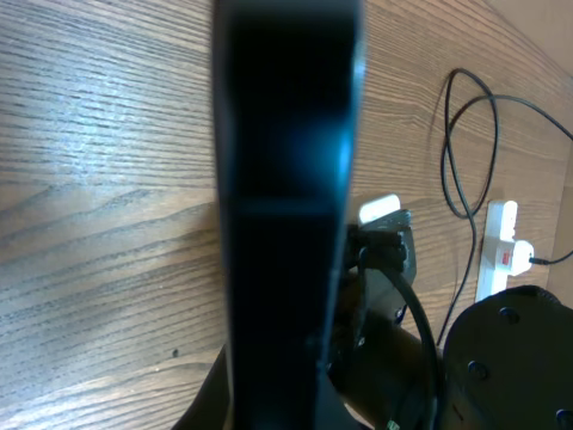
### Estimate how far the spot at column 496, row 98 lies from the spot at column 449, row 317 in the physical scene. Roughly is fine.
~32cm

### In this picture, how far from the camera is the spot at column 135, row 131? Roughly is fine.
~23cm

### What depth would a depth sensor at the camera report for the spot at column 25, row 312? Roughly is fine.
~20cm

